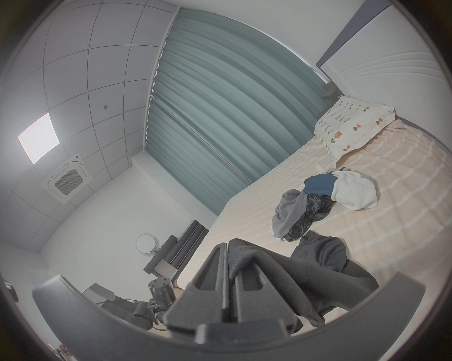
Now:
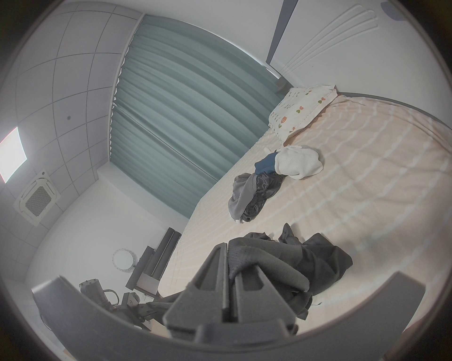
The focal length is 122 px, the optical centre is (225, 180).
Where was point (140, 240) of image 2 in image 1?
[165, 227]
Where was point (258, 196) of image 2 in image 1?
[305, 217]
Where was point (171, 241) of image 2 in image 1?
[195, 233]
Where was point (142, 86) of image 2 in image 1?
[181, 80]
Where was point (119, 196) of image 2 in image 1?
[151, 184]
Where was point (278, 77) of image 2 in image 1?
[327, 81]
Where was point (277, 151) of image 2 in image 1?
[334, 175]
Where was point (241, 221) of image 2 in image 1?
[282, 239]
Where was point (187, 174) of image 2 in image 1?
[221, 172]
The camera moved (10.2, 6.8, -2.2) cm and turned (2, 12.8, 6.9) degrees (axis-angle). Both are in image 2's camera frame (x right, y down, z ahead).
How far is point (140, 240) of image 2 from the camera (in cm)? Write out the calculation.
In image 1: (165, 227)
Lens distortion: too large to triangulate
Depth: about 237.1 cm
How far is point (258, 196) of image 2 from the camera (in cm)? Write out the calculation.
In image 1: (305, 217)
Lens distortion: too large to triangulate
Depth: about 53.4 cm
